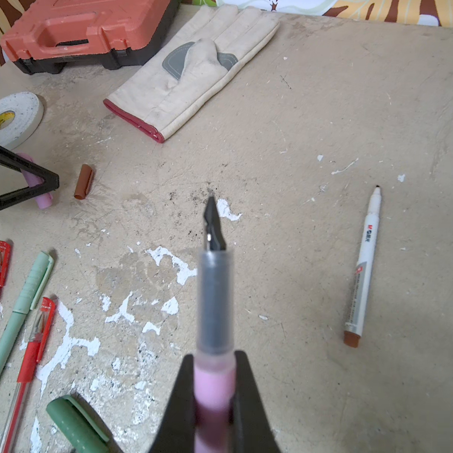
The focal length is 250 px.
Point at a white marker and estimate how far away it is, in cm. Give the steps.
Location: (362, 274)
Edge pixels: (350, 346), (378, 186)
Apparent span = √((378 − 350)² + (346 − 186)²) = 162 px
True span ≈ 12.9 cm
Distance from the camera = focal length × true span ÷ apparent span = 250 × 12.9 ÷ 162 = 19.9 cm
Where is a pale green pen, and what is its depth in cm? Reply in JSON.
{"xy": [28, 299], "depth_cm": 24.2}
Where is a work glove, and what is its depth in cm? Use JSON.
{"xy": [221, 38], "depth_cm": 36.4}
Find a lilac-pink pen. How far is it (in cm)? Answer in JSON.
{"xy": [214, 362], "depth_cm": 6.9}
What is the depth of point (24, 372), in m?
0.212
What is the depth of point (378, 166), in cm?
24.0
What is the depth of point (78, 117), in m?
0.370
